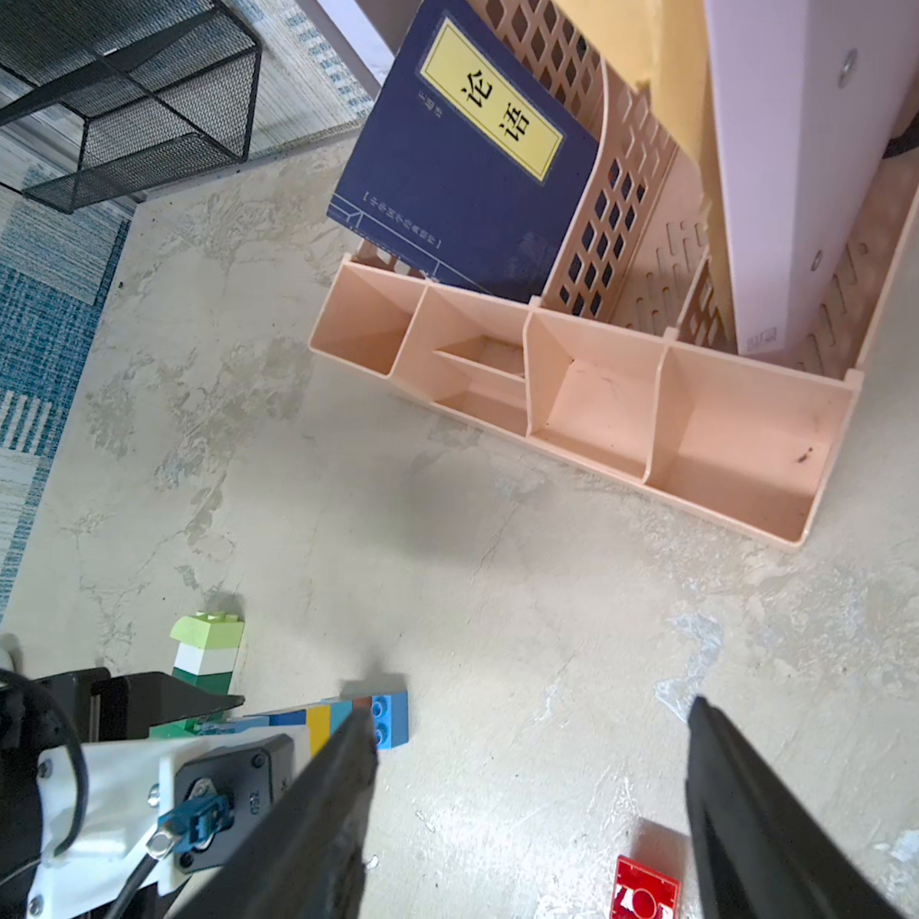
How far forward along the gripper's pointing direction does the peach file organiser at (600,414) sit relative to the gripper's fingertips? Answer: The approach-axis offset between the TCP and the peach file organiser at (600,414) is 0.236 m.
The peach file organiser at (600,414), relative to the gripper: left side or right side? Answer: From the hand's current position, the peach file organiser at (600,414) is to the right.
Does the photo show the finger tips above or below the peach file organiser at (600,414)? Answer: In the photo, the finger tips are below the peach file organiser at (600,414).
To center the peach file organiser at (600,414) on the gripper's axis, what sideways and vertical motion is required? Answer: Aligning the claw with the peach file organiser at (600,414) in the end effector's frame takes 0.040 m right and 0.035 m down.
